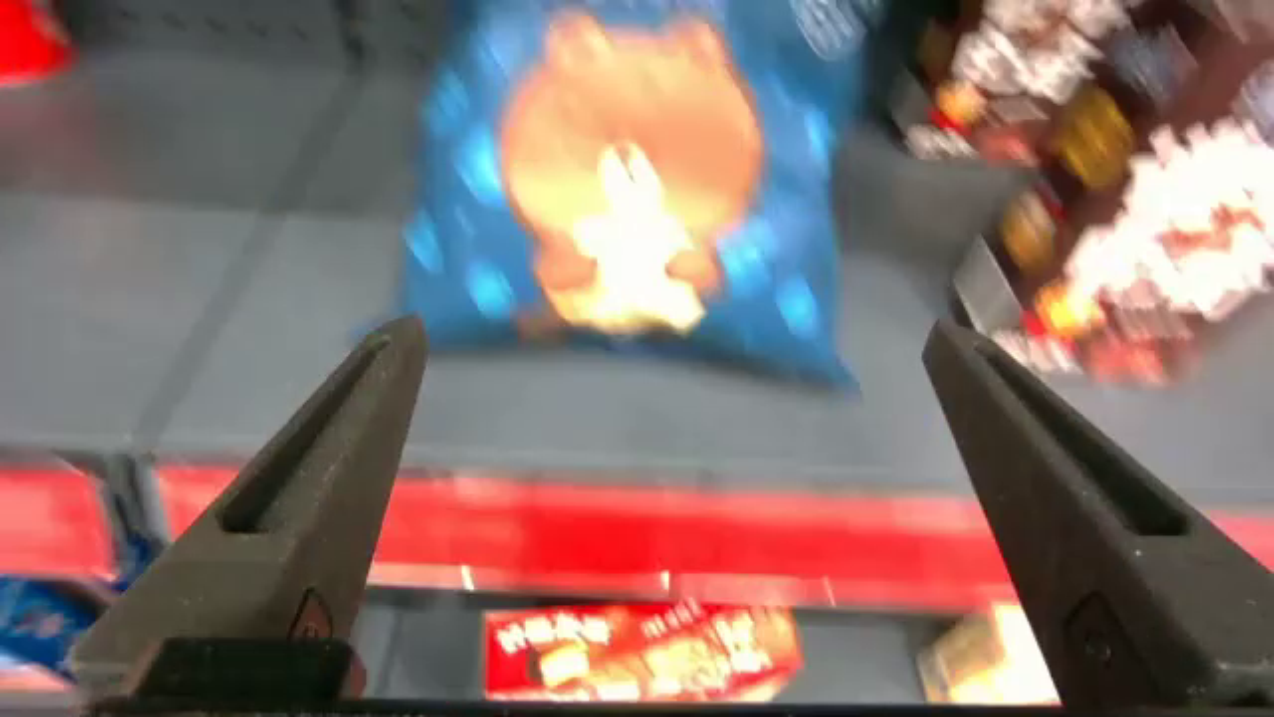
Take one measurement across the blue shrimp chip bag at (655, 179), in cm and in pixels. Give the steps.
Real size: about 14.2 cm
Opposite edges: (421, 165), (828, 191)
Size in pixels = sqrt((828 - 421)^2 + (191 - 165)^2) = 408 px
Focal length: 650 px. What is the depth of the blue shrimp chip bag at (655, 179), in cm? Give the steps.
Depth = focal length * real size / size in pixels = 650 * 14.2 / 408 = 22.6 cm
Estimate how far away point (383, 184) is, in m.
0.331
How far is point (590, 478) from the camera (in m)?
0.235
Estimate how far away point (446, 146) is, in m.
0.216
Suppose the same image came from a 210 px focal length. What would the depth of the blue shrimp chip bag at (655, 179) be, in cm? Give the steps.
Depth = focal length * real size / size in pixels = 210 * 14.2 / 408 = 7.3 cm
